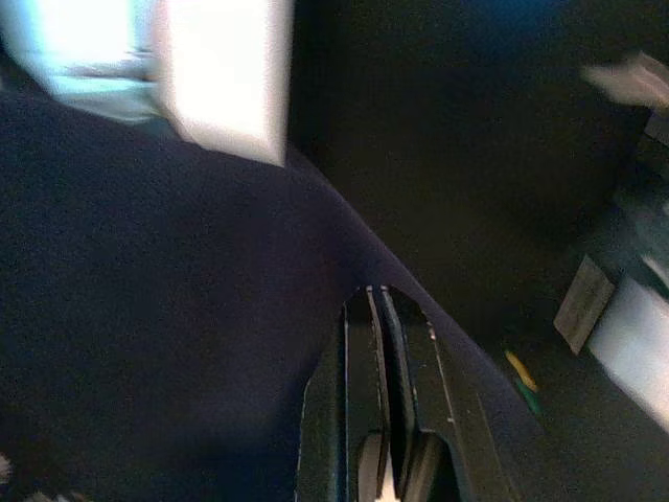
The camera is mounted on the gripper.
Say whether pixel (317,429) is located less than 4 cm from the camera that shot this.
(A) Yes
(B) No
(B) No
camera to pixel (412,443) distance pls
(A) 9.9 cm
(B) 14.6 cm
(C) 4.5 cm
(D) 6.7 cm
(D) 6.7 cm
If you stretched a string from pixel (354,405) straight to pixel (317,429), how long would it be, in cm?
0.7 cm.
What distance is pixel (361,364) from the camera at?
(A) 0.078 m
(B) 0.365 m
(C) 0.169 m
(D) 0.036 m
(A) 0.078 m
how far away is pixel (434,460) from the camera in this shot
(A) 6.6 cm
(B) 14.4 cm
(A) 6.6 cm
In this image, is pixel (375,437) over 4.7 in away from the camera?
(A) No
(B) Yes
(A) No
